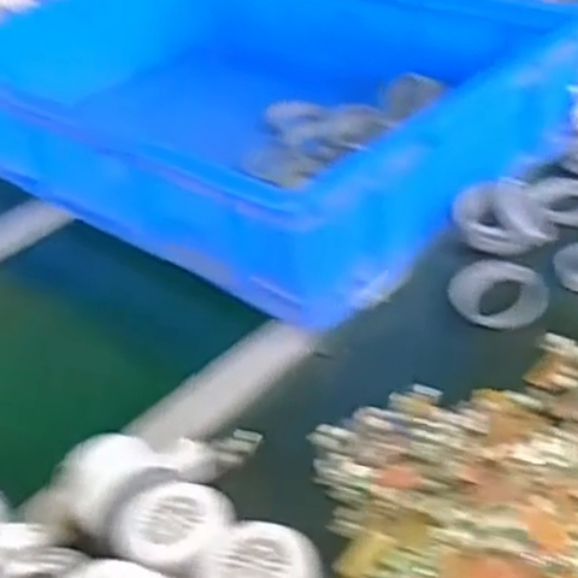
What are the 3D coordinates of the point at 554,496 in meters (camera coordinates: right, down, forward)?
(0.147, 0.115, 0.493)

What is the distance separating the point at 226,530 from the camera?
49.7cm

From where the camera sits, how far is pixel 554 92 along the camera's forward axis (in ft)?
2.644

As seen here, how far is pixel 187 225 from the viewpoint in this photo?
764 millimetres

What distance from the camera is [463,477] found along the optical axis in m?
0.522

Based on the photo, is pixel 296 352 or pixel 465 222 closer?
pixel 296 352

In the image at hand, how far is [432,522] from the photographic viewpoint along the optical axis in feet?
1.650

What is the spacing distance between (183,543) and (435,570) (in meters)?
0.138

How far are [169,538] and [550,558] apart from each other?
20.6 cm

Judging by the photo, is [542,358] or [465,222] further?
[465,222]

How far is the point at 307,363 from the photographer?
66.6 cm

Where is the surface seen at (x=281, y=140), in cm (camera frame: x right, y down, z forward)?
(-0.7, -15.1, 92.9)

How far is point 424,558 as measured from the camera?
495mm

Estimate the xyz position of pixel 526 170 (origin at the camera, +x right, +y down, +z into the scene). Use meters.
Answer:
(0.219, -0.109, 0.825)

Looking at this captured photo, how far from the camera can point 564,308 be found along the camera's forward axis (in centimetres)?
65.1

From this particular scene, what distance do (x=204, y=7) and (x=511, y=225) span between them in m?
0.561

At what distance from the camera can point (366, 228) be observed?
2.250 ft

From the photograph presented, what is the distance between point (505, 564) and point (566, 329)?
222 mm

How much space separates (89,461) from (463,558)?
0.732ft

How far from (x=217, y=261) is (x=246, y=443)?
7.88 inches
